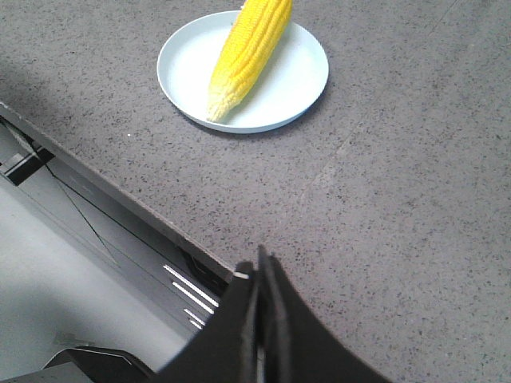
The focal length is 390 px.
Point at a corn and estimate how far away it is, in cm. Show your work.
Location: (261, 21)
Edge pixels: (224, 46), (263, 67)
Size in pixels = √((263 − 224)² + (67 − 46)²) = 44 px
Physical size ≈ 4.5 cm
Distance from the camera = focal length × physical size / size in pixels = 390 × 4.5 / 44 = 39.9 cm
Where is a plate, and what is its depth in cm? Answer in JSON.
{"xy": [291, 81], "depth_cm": 44.0}
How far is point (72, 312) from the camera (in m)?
1.126
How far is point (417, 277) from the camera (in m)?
0.322
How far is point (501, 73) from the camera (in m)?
0.460
